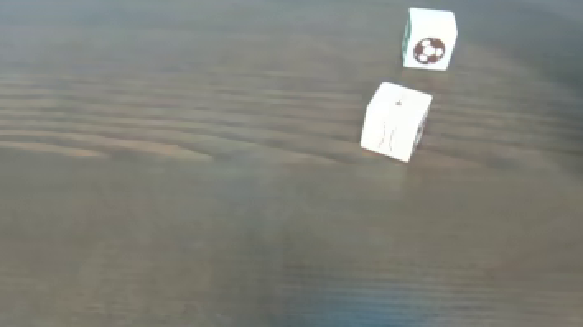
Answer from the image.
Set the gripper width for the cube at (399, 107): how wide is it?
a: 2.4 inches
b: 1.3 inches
b
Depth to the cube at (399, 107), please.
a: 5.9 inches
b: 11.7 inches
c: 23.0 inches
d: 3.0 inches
b
